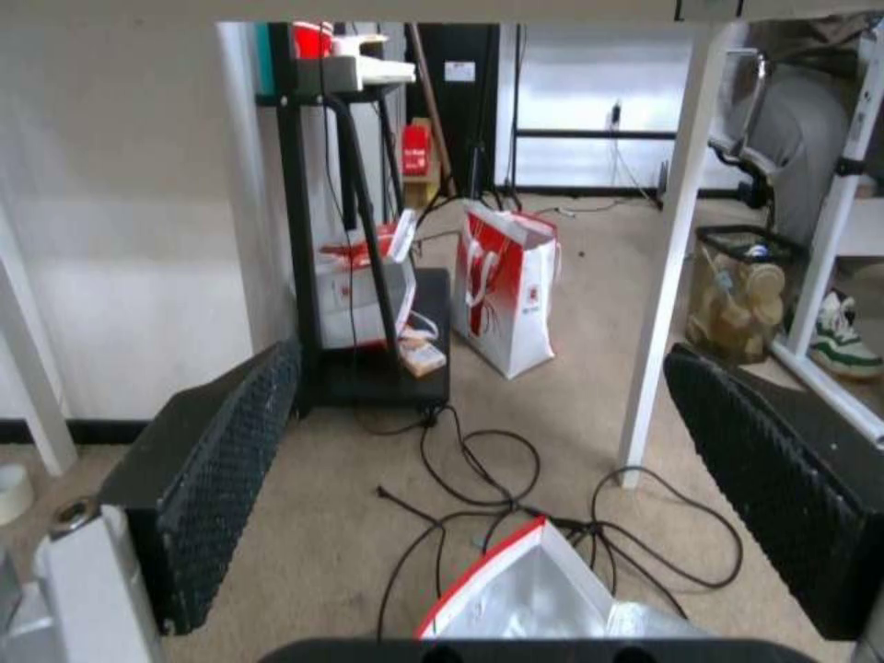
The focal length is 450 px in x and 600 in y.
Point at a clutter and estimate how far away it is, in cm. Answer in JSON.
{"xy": [507, 250], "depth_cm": 116.2}
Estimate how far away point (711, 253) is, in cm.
132.3
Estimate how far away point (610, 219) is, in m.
2.473
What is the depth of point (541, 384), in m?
1.230
